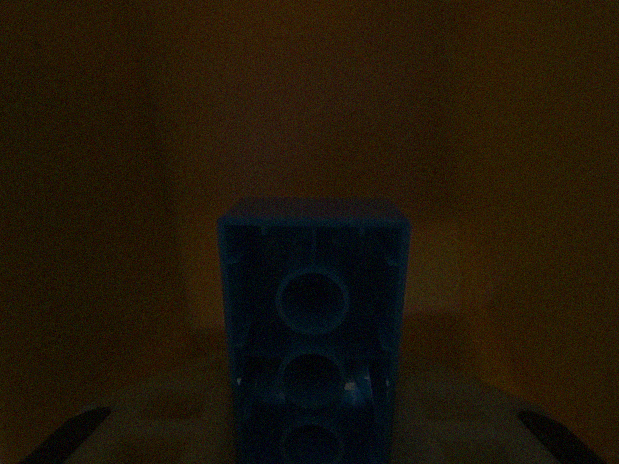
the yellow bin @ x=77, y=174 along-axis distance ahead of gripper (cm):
1.4
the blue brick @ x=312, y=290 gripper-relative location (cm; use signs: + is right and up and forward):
[0.0, 2.4, -0.1]
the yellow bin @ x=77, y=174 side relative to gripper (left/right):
left
